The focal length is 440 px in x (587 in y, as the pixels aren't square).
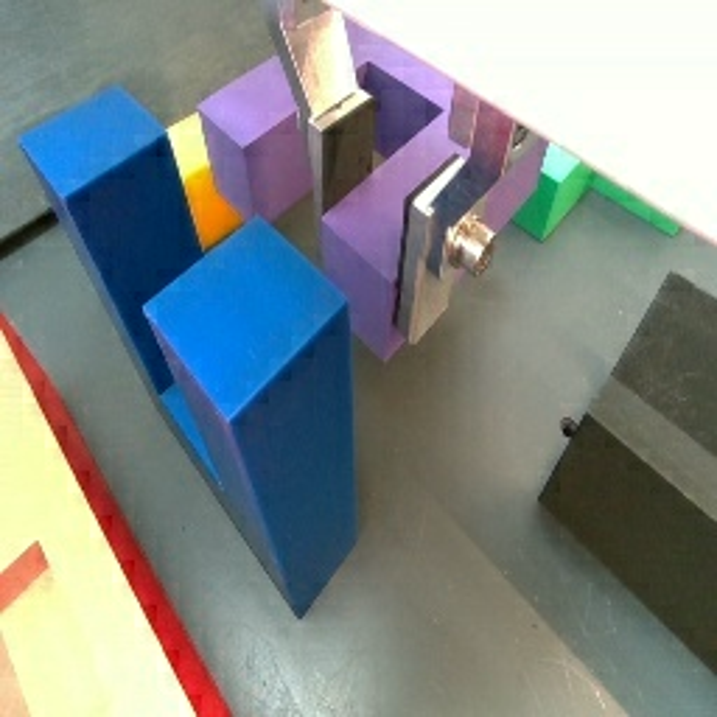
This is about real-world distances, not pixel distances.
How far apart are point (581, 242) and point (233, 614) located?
0.224 meters

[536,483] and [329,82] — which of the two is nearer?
[329,82]

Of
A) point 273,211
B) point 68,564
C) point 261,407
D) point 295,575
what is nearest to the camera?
point 261,407

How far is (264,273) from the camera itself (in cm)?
9.3

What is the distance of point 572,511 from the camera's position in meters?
0.161

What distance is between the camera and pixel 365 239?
147mm

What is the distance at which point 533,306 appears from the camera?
0.221m

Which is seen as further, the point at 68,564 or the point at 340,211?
the point at 340,211

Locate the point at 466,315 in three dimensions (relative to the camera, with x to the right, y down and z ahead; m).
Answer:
(0.058, -0.018, 0.220)

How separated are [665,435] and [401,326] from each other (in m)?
0.122

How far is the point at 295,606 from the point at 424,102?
160mm

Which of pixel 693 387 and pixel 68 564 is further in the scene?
pixel 693 387

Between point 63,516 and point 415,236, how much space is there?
112 mm

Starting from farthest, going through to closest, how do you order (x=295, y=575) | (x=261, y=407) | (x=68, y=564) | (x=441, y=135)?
(x=441, y=135), (x=295, y=575), (x=68, y=564), (x=261, y=407)

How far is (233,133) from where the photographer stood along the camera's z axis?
17.5cm

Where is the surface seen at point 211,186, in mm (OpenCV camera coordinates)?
(-73, -69, 230)

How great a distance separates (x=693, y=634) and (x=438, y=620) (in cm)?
8.3

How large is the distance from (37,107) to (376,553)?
267 mm

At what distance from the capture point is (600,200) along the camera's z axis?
0.849 feet

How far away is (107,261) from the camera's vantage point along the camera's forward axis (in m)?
0.123

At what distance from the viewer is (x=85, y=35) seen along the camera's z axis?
10.30 inches

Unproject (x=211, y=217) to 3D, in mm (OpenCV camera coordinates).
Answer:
(-76, -59, 239)

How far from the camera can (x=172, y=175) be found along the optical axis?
126 mm
